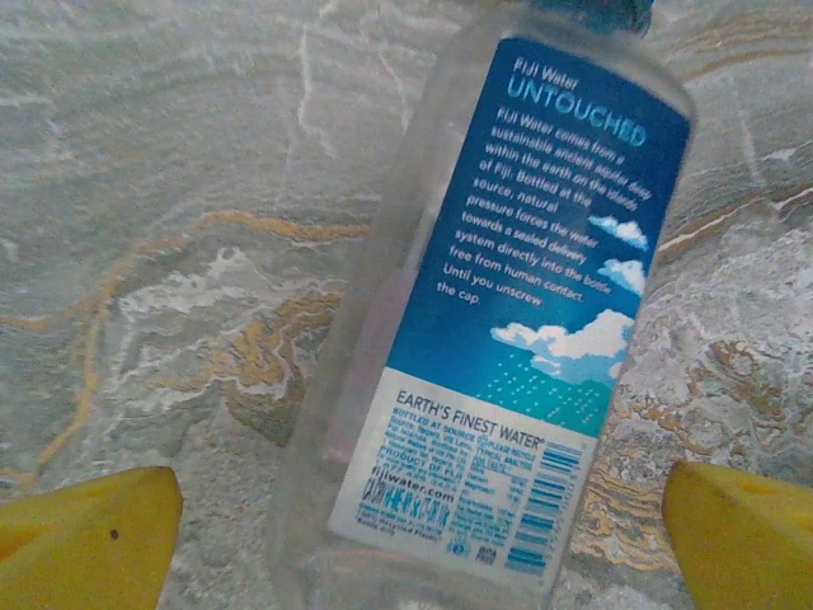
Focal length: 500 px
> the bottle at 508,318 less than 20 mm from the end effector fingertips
No.
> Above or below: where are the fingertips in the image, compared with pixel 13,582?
Above.
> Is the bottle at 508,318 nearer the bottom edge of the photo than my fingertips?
No.
